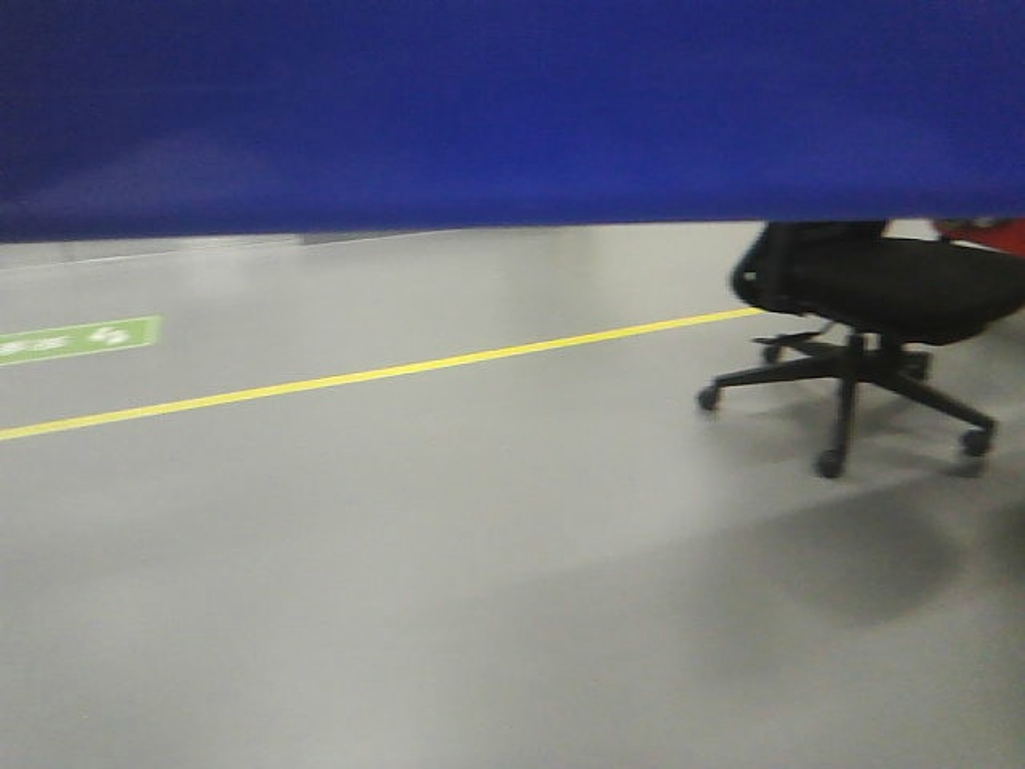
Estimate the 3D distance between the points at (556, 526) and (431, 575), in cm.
29.3
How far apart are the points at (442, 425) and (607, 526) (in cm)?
59.6
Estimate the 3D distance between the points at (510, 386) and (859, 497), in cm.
97.8
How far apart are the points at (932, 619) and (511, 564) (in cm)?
73.6
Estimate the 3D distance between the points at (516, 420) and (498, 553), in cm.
56.4
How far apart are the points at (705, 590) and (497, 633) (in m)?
0.385
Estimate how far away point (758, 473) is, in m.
1.770
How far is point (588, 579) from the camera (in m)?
1.464
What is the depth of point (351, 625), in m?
1.371
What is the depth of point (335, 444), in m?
1.928
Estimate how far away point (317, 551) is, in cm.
154.0
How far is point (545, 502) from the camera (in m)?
1.669
